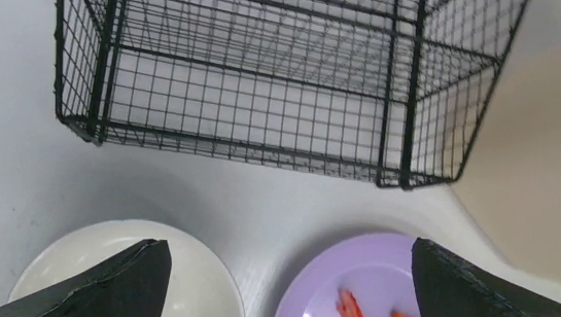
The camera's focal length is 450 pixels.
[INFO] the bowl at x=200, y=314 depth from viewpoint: 36.2 centimetres
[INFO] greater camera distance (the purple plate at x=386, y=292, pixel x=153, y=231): The purple plate at x=386, y=292
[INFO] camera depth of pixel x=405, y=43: 44.3 centimetres
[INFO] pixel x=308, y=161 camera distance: 40.6 centimetres
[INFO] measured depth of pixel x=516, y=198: 34.1 centimetres
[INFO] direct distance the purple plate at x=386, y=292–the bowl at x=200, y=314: 16.6 centimetres
